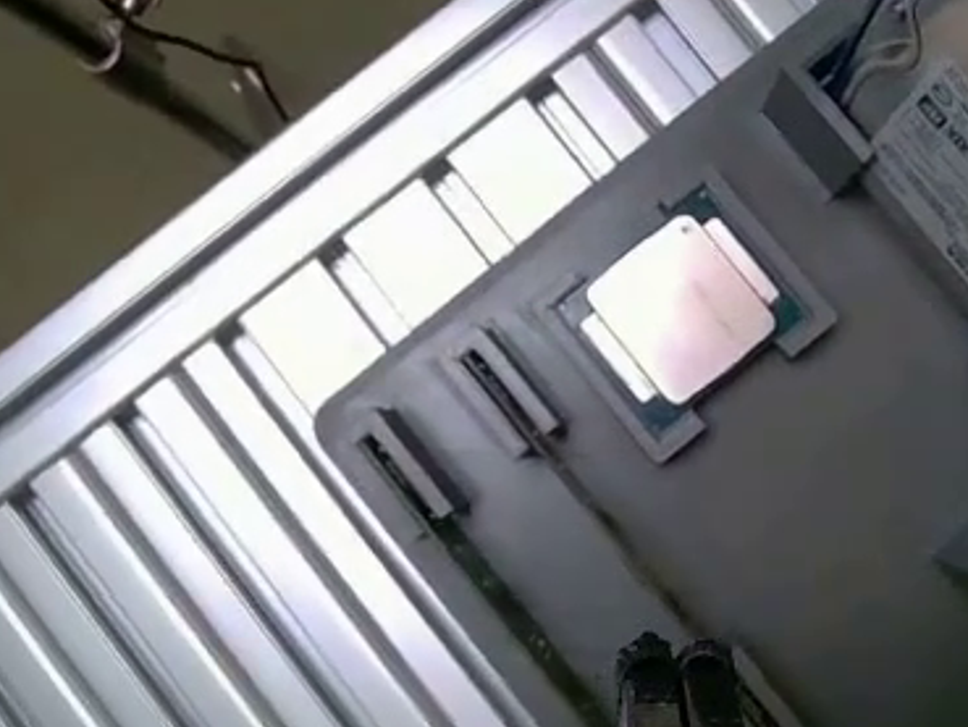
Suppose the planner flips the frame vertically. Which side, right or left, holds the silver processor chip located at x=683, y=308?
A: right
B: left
A
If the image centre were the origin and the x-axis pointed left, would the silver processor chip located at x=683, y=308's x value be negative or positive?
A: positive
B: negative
B
